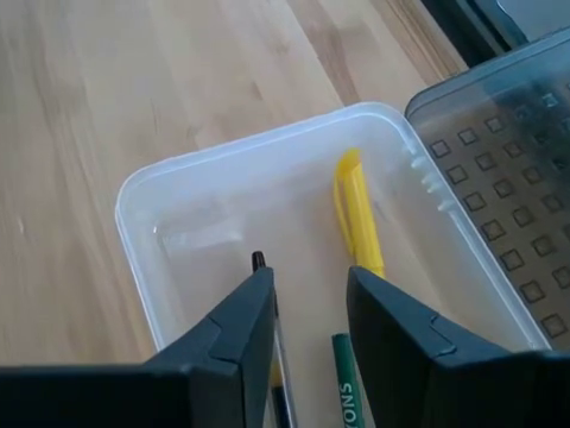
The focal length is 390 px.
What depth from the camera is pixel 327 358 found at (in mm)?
164

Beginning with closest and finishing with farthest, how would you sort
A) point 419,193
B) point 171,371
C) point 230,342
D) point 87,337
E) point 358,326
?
point 171,371 → point 230,342 → point 358,326 → point 87,337 → point 419,193

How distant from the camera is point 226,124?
208mm

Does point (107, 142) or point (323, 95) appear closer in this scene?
point (107, 142)

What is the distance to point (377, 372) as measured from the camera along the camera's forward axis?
0.080 m

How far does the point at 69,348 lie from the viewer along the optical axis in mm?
152

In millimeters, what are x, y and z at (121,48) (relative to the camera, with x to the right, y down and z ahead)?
(-95, -96, 220)

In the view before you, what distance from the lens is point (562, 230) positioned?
0.194 metres

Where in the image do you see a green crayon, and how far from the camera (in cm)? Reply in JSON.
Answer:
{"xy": [344, 381], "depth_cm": 15.8}

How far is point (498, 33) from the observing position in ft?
0.818

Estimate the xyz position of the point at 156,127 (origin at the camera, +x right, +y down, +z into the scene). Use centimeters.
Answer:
(-6.8, -4.5, 20.1)

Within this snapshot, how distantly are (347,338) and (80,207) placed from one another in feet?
0.445

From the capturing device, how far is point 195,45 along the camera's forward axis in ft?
0.749

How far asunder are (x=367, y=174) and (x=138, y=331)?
0.132 m

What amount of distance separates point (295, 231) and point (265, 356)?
105mm

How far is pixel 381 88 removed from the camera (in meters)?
0.235

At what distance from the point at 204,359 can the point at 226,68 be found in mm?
200

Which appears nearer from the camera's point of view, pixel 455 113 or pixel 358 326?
pixel 358 326

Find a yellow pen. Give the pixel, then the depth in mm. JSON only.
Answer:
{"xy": [356, 220], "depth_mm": 184}
